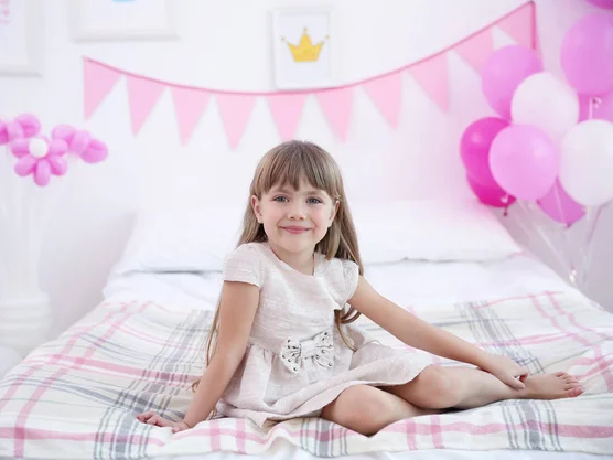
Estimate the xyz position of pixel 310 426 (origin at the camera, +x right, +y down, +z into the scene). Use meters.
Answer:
(0.01, 0.33, 1.25)

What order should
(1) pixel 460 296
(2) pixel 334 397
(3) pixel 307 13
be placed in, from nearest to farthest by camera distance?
(2) pixel 334 397 → (1) pixel 460 296 → (3) pixel 307 13

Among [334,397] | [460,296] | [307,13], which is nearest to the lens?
[334,397]

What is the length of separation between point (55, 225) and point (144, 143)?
0.48m

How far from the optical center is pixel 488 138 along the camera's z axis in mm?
2604

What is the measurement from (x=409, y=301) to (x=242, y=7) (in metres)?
1.37

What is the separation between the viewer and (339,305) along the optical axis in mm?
1505

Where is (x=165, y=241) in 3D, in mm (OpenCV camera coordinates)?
(-465, 37, 2484)

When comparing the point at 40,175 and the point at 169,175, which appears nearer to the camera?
the point at 40,175

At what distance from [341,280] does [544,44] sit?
181 cm

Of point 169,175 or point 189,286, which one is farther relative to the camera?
point 169,175

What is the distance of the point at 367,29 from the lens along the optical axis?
9.40ft

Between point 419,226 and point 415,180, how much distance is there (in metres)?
0.44

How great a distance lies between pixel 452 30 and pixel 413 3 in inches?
7.0

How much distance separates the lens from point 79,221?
9.65 feet

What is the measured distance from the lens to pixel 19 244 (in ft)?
7.99

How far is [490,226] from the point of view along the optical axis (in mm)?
2569

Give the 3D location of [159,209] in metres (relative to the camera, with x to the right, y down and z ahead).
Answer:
(-0.58, -0.08, 2.95)

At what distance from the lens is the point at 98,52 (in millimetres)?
2859

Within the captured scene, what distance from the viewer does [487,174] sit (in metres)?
2.64

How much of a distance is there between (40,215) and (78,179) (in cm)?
24

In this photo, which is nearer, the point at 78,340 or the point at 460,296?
the point at 78,340

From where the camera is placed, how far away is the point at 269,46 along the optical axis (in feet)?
9.43
